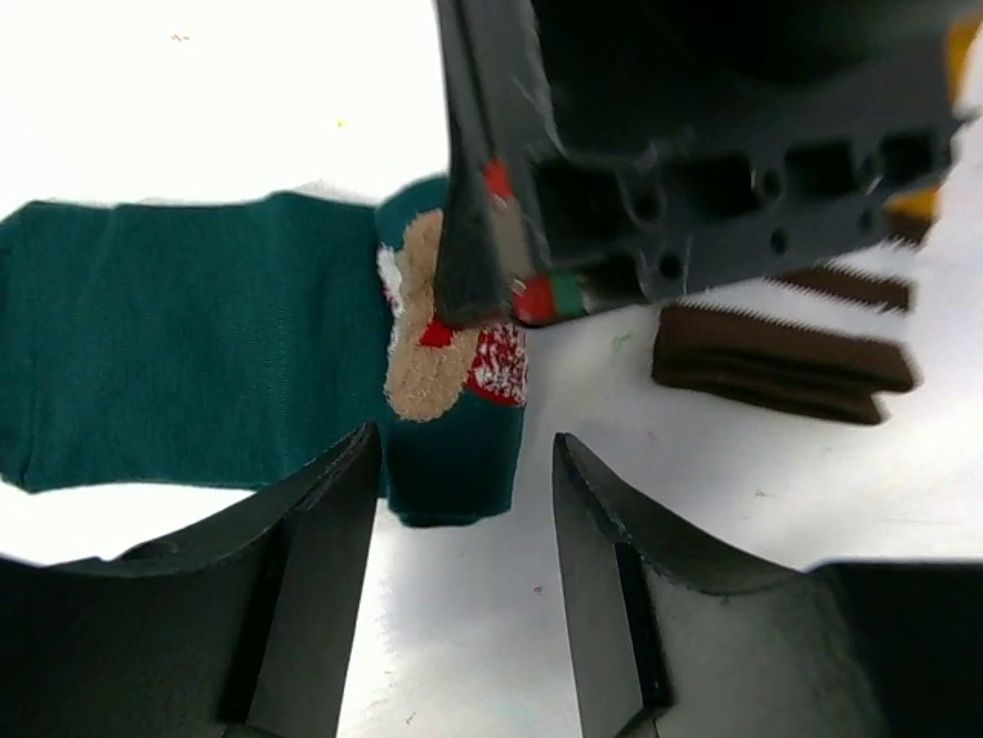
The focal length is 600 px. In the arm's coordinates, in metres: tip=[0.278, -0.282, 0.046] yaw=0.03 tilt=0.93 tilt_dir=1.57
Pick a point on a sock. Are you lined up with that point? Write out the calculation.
Sock: pixel (455, 383)
Spot straight below the gripper: (465, 443)
Gap right in the image ≈ -0.004 m
Gap up in the image ≈ 0.015 m
Image right, in the arm's axes = (cos(yaw), sin(yaw)) = (cos(0.03), sin(0.03)) = (1.000, 0.030)
Image up, in the arm's axes = (-sin(yaw), cos(yaw)) = (-0.030, 1.000)
Move = gap right × image right + gap up × image up = -0.004 × (1.000, 0.030) + 0.015 × (-0.030, 1.000) = (-0.004, 0.015) m
Target = tip + move = (0.278, -0.282) + (-0.004, 0.015) = (0.274, -0.267) m
Length of the move = √((-0.004)² + 0.015²) = 0.016 m
Lined up (within 0.02 m)? 0.016 < 0.02, so yes
